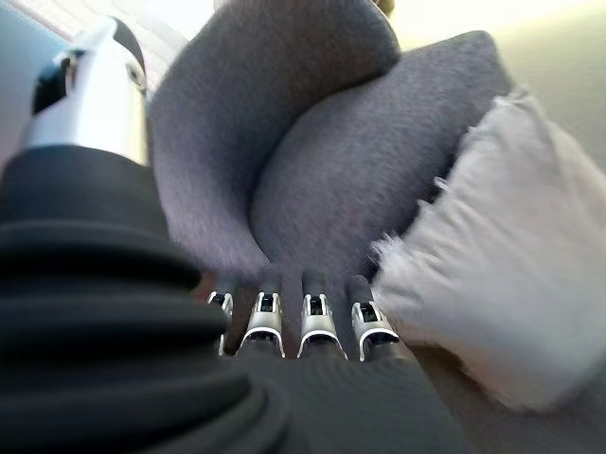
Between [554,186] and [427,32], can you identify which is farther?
[427,32]

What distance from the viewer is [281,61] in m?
0.731

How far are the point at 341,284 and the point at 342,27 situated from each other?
1.711 feet

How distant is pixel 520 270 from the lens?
0.341 meters

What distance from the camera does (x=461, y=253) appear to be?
1.171 ft

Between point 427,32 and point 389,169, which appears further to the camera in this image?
point 427,32

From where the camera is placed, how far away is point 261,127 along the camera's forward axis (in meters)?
0.837

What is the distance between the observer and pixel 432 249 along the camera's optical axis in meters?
0.375

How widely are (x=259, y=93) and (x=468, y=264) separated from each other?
684 mm

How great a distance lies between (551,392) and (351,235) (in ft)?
1.256

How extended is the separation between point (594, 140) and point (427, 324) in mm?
496

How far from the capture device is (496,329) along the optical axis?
0.358 meters

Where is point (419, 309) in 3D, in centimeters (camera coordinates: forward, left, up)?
(36.9, -18.5, -10.3)

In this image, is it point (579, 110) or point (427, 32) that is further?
point (427, 32)

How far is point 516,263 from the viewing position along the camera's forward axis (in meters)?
0.341

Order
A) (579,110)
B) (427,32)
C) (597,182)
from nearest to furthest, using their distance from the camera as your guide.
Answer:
(597,182)
(579,110)
(427,32)

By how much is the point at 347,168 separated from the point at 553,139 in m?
0.271

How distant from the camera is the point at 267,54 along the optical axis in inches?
28.76

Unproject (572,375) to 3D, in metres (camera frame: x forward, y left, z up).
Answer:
(0.399, -0.430, -0.212)

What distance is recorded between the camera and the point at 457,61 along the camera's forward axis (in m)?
0.409

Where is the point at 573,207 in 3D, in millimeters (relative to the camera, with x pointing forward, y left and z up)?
(332, -355, 29)

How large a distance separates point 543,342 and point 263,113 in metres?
0.778

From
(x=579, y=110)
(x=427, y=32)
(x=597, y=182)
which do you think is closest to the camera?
(x=597, y=182)
